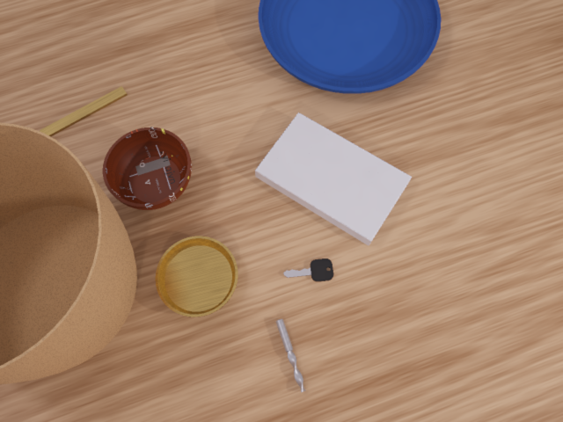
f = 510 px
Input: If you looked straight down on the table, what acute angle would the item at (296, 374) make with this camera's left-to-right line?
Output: about 71 degrees
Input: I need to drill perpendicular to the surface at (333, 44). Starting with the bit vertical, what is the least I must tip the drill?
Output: about 0 degrees
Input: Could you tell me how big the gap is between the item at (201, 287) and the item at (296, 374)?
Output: about 46 mm
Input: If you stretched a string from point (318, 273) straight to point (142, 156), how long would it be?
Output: about 213 mm
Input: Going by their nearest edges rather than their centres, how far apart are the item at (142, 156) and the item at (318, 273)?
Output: about 123 mm
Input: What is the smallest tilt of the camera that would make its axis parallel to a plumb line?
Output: about 21 degrees
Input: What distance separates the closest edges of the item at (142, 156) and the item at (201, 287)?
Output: about 36 mm
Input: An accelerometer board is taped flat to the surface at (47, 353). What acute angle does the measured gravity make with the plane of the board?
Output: about 1 degree
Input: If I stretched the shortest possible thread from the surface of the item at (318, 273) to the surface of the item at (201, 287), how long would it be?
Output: about 43 mm
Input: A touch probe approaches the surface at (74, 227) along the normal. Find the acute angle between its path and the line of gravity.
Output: about 0 degrees
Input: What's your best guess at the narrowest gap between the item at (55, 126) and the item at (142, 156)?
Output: about 71 mm
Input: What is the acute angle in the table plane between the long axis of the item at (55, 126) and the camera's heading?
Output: about 57 degrees
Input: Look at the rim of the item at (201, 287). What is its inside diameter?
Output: about 72 mm
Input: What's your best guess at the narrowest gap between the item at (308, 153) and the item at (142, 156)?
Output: about 62 mm
